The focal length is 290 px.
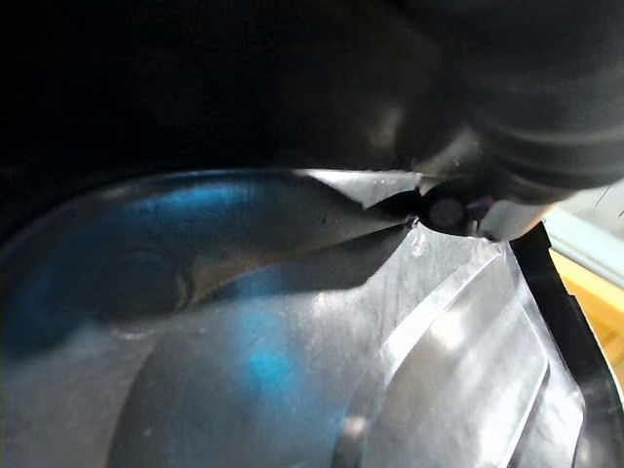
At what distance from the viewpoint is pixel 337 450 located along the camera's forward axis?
0.288 feet

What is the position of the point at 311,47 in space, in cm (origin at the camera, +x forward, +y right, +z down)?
(6.7, -0.2, -4.4)

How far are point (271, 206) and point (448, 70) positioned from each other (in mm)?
50

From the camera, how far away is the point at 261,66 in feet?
0.227

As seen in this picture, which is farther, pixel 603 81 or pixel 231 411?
pixel 231 411

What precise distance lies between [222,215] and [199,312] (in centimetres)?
2.8

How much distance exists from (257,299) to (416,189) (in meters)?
0.057

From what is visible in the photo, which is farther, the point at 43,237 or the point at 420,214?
the point at 420,214

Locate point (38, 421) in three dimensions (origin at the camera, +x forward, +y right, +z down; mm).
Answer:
(60, -58, 37)

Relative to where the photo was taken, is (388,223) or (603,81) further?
(388,223)

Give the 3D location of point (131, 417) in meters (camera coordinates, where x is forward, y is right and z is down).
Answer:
(0.069, -0.044, 0.040)

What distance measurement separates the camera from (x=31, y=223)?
66 mm

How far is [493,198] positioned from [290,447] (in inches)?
3.41

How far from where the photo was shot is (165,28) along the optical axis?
0.060 m

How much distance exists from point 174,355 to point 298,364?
36 millimetres

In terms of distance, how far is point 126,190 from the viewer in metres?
0.073

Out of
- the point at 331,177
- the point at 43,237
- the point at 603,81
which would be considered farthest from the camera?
the point at 331,177

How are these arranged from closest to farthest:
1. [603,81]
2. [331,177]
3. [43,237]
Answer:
[603,81]
[43,237]
[331,177]

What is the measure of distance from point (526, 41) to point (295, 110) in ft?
0.161

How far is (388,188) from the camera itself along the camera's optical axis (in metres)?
0.089

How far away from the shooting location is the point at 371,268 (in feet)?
0.325

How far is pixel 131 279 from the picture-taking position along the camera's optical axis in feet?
0.246

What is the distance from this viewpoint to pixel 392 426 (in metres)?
0.104
